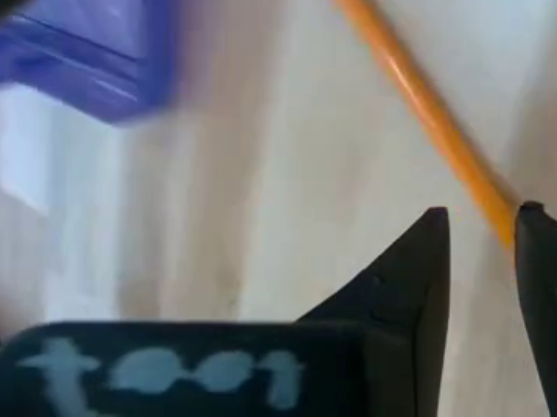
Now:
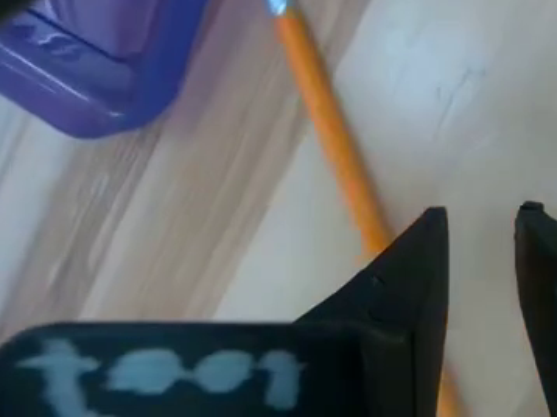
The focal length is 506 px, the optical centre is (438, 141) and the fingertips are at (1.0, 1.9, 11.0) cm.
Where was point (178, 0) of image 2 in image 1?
out of view
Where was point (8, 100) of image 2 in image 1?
[63, 103]
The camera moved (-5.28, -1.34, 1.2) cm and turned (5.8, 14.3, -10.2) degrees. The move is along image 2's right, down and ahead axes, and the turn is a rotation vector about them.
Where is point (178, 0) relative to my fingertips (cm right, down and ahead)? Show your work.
Same point in image 1: out of view, so can't triangulate
Depth by eye ~ 14.7 cm
Right of the camera = (x - centre x) * depth / focal length = (178 - 438) * 14.7 / 506 = -7.6 cm
Down from the camera = (y - centre y) * depth / focal length = (0 - 141) * 14.7 / 506 = -4.1 cm
From the fingertips = (right, down, depth) - fingertips = (-7.6, -4.1, 14.7) - (1.0, 1.9, 11.0) = (-8.6, -6.0, 3.7) cm
Would the fingertips close on that exact spot? no
